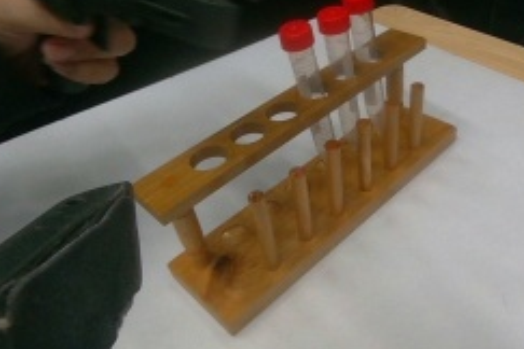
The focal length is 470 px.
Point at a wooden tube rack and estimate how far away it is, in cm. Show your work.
Location: (244, 261)
Edges: (170, 266), (421, 114)
Size in pixels = √((421 − 170)² + (266 − 114)²) = 293 px
Physical size ≈ 20.6 cm
Distance from the camera = focal length × physical size ÷ size in pixels = 470 × 20.6 ÷ 293 = 33.0 cm
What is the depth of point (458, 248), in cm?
31.0
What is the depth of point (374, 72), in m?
0.331
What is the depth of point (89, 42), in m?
0.274
